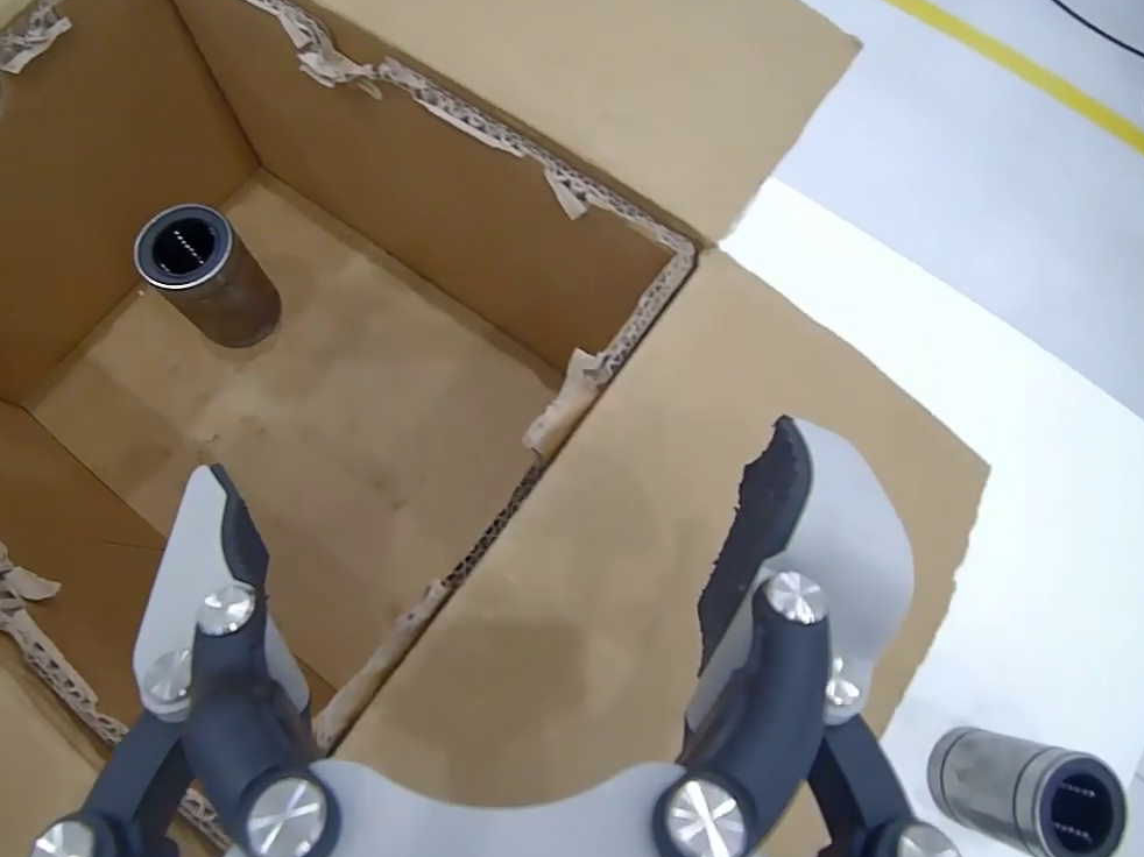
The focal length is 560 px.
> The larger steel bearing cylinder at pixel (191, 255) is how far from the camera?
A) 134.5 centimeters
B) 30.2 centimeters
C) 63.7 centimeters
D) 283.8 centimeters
B) 30.2 centimeters
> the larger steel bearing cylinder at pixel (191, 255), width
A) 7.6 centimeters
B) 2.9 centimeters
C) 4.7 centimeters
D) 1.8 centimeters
C) 4.7 centimeters
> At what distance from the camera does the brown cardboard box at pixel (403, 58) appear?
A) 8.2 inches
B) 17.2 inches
A) 8.2 inches
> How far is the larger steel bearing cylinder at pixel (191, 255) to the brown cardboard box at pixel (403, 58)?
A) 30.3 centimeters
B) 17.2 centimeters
B) 17.2 centimeters
